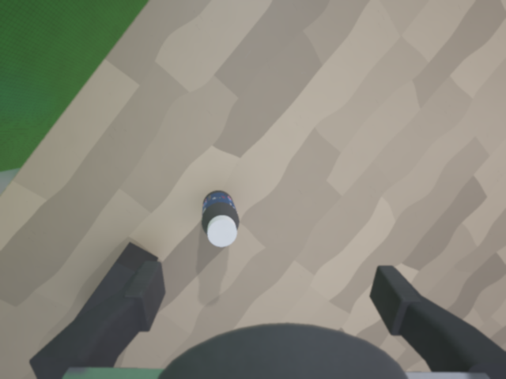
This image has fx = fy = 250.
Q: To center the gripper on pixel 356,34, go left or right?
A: right
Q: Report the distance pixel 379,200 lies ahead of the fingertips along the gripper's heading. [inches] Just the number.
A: 10.5
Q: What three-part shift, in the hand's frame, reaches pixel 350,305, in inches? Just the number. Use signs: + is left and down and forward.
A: [-6.5, +10.6, +9.0]
